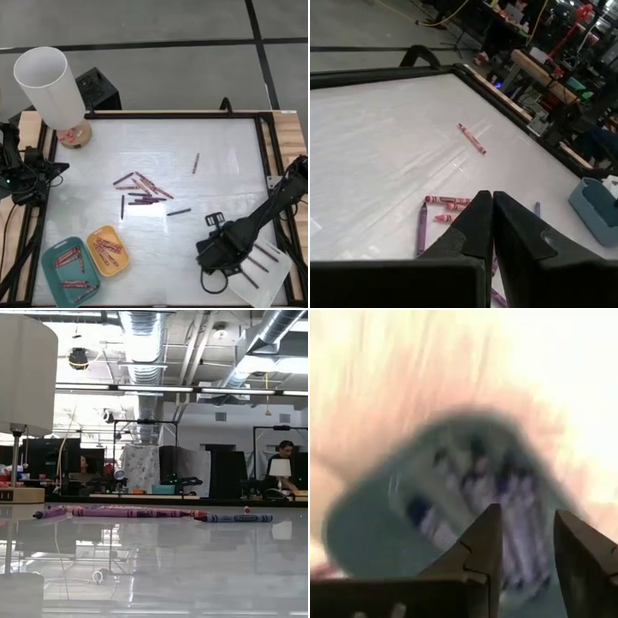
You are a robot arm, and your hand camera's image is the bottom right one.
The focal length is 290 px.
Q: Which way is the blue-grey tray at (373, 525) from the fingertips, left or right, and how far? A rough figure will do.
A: 3 in left
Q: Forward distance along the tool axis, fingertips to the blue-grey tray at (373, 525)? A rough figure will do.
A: 2 in
